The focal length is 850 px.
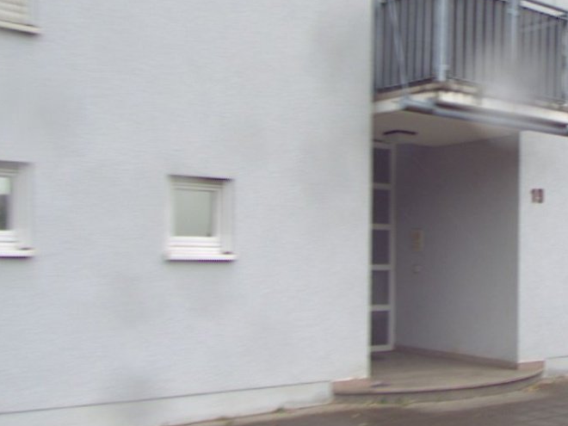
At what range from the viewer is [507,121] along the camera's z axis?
818 cm

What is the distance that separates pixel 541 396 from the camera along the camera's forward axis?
8.14 meters

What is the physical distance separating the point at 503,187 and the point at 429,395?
2745 mm

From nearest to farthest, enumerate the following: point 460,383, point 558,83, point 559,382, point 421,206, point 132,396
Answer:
point 132,396 < point 460,383 < point 559,382 < point 558,83 < point 421,206

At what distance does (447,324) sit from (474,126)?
2.48 metres

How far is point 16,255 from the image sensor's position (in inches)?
254

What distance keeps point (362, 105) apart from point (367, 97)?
84mm

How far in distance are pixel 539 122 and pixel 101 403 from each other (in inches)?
191

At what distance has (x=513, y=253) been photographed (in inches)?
369

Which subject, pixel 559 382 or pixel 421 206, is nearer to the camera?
pixel 559 382

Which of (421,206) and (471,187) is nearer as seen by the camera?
(471,187)

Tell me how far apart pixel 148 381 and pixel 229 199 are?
1.61m

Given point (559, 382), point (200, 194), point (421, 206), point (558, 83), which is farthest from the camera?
point (421, 206)

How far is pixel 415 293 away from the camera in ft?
35.4

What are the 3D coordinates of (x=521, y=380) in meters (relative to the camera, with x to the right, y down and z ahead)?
(2.52, 1.70, 8.72)

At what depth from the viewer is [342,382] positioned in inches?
310

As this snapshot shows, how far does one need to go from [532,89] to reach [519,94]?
0.20 metres

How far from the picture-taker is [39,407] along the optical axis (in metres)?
6.50

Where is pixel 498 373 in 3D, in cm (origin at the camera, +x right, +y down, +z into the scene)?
(224, 161, 861)

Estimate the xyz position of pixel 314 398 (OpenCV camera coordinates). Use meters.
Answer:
(0.29, 1.62, 7.75)

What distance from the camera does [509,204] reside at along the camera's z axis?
31.0 ft

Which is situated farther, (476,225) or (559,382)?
(476,225)

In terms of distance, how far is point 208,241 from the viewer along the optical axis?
291 inches
